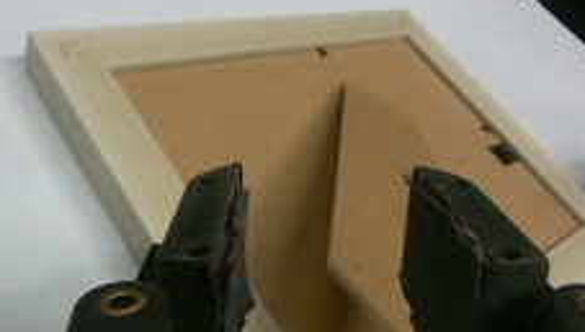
In terms of distance from the camera, by what margin does the point at (x=282, y=137) exceed the point at (x=16, y=325)? Answer: about 8.6 cm
In terms of distance from the camera, by what margin does the point at (x=429, y=19) exceed the point at (x=318, y=101)? Answer: about 16.1 cm
In terms of distance from the camera, by what margin does the point at (x=194, y=132) exceed the point at (x=106, y=171)? Answer: about 3.1 cm
